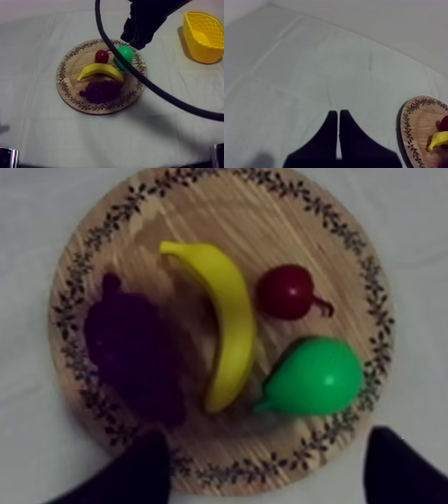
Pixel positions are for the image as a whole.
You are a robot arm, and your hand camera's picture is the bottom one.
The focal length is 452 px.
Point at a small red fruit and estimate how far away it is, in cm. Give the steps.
Pixel: (286, 291)
Edge pixels: (256, 297), (314, 288)
Span in the image = √((314 − 256)² + (297 − 288)²) = 59 px
True span ≈ 4.9 cm
Distance from the camera = focal length × true span / span in the image = 452 × 4.9 / 59 = 37.5 cm
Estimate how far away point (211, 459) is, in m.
0.357
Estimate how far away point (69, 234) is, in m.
0.344
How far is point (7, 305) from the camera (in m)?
0.323
